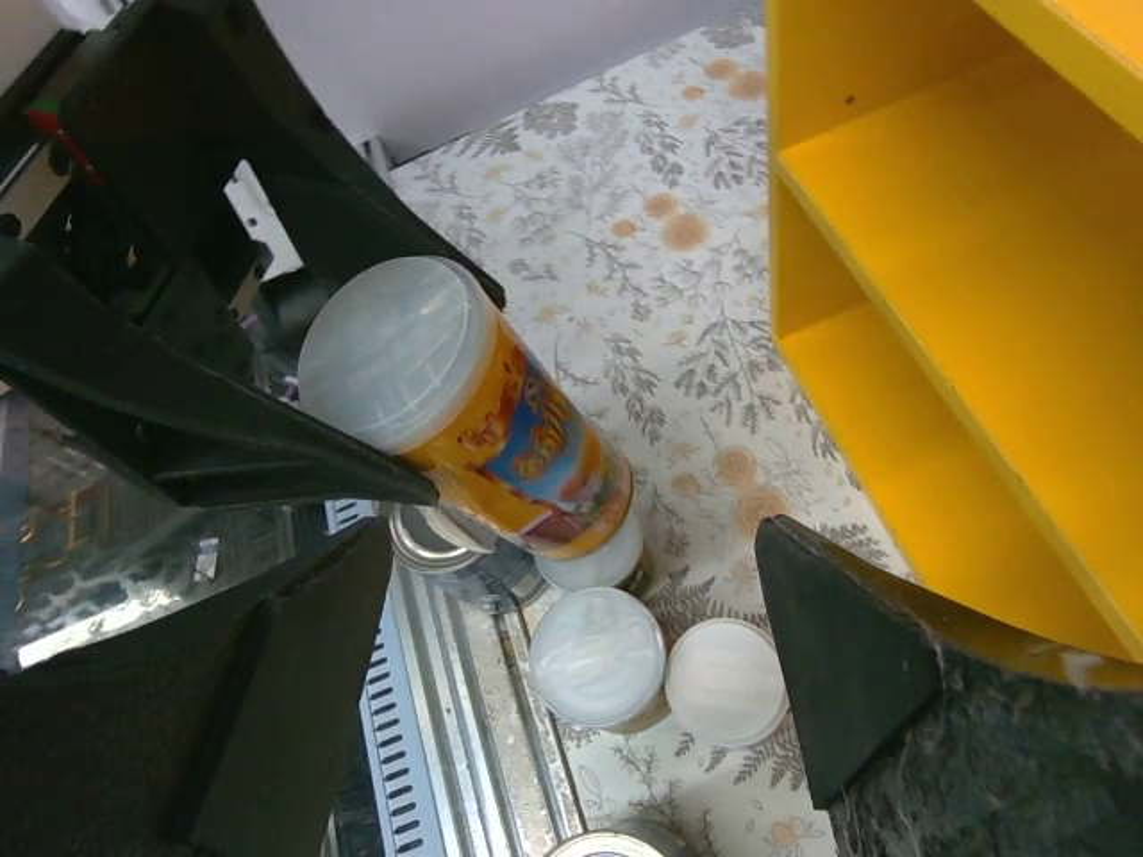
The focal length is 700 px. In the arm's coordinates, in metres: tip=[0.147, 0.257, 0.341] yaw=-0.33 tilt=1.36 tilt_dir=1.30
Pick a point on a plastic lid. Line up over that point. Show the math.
Plastic lid: at (399, 347)
Spot straight below the gripper: (700, 686)
Offset right in the picture ≈ -0.057 m
Offset up in the picture ≈ 0.064 m
Picture right, in the arm's axes = (cos(yaw), sin(yaw)) = (cos(-0.33), sin(-0.33)) = (0.946, -0.324)
Picture up, in the arm's axes = (-sin(yaw), cos(yaw)) = (0.324, 0.946)
Move = offset right · picture right + offset up · picture up = -0.057 · (0.946, -0.324) + 0.064 · (0.324, 0.946) = (-0.033, 0.079) m
New position = tip + move = (0.147, 0.257) + (-0.033, 0.079) = (0.114, 0.336) m
Length of the move = √((-0.033)² + 0.079²) = 0.086 m
Lined up to begin with (within 0.02 m)? 0.086 ≥ 0.02, so no
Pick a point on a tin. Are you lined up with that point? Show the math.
Tin: at (493, 575)
Spot straight below the gripper: (700, 686)
Offset right in the picture ≈ -0.119 m
Offset up in the picture ≈ 0.068 m
Picture right, in the arm's axes = (cos(yaw), sin(yaw)) = (cos(-0.33), sin(-0.33)) = (0.946, -0.324)
Picture up, in the arm's axes = (-sin(yaw), cos(yaw)) = (0.324, 0.946)
Move = offset right · picture right + offset up · picture up = -0.119 · (0.946, -0.324) + 0.068 · (0.324, 0.946) = (-0.091, 0.103) m
New position = tip + move = (0.147, 0.257) + (-0.091, 0.103) = (0.056, 0.360) m
Length of the move = √((-0.091)² + 0.103²) = 0.137 m
Lined up (within 0.02 m)? 0.137 ≥ 0.02, so no
